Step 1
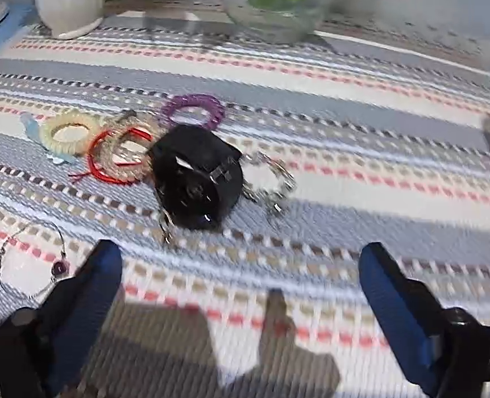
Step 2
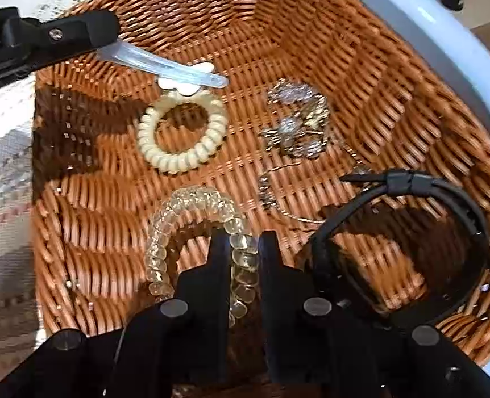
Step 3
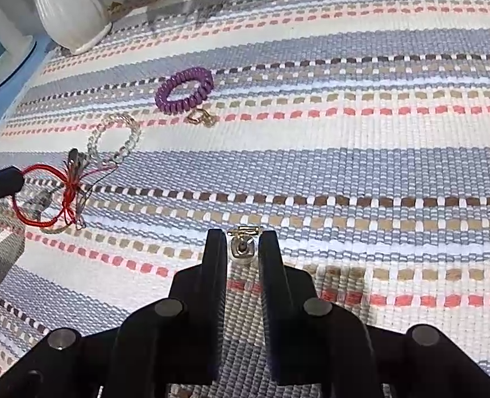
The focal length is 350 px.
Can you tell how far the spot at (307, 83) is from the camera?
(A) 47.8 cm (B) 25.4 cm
B
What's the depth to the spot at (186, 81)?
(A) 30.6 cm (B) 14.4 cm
A
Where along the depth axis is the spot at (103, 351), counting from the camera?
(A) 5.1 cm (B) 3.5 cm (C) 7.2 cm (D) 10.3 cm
C
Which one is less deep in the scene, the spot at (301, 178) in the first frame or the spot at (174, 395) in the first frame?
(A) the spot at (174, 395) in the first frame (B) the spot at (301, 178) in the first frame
A
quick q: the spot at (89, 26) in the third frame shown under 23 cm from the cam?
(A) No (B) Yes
A
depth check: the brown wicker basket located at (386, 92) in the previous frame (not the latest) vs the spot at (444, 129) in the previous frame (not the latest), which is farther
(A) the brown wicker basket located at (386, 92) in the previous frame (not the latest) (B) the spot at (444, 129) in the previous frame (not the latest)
A
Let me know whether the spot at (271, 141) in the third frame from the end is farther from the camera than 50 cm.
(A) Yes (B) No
B
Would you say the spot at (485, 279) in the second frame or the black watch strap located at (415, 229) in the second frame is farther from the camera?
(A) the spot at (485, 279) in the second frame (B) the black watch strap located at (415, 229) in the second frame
B
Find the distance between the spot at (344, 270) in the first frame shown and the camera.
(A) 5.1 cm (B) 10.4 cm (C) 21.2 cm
C
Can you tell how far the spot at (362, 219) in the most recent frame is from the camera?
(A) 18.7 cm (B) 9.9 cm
A
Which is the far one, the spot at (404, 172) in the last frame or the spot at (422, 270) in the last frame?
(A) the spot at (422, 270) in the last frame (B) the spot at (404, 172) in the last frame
B
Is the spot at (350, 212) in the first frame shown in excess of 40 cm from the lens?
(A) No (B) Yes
A
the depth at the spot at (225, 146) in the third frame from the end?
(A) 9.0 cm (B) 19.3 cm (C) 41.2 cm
B
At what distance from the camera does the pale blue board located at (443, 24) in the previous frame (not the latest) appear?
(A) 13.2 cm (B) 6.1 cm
A
